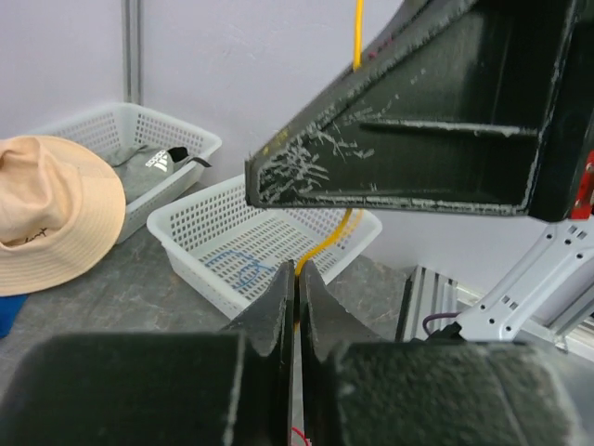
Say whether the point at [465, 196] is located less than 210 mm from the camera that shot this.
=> yep
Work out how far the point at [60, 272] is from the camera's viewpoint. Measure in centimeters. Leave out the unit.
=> 49.6
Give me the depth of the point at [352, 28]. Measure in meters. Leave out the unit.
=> 0.607
